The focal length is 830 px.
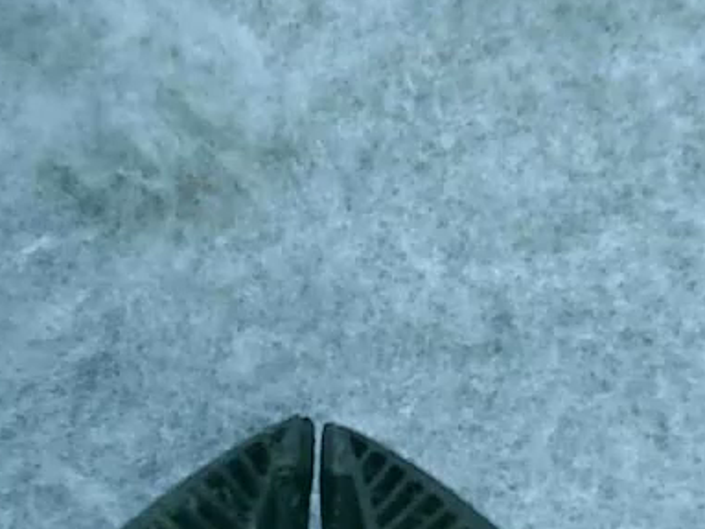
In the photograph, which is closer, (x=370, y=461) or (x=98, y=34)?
(x=370, y=461)

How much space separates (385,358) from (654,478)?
47mm

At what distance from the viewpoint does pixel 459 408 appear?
134mm

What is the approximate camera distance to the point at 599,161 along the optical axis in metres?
0.14

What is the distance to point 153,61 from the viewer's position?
0.484 ft

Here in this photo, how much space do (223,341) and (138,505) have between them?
0.097ft

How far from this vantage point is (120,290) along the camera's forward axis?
0.463ft

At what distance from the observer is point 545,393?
0.13 m

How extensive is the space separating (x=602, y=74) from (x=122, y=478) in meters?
0.10

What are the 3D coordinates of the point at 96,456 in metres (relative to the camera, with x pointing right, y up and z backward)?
(-0.042, -0.031, -0.137)

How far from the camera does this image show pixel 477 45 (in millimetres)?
144

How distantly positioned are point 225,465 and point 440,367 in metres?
0.04

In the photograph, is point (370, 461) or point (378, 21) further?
point (378, 21)

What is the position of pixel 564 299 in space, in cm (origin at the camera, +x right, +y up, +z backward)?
(3.5, -0.6, -13.6)

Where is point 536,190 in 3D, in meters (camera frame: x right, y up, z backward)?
(0.031, 0.012, -0.140)

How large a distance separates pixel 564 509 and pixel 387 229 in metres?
0.05

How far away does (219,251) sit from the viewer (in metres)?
0.14

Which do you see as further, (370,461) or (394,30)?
(394,30)

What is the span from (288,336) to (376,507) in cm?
4.0

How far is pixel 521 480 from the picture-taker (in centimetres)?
13.2

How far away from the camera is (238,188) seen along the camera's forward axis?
0.14 m
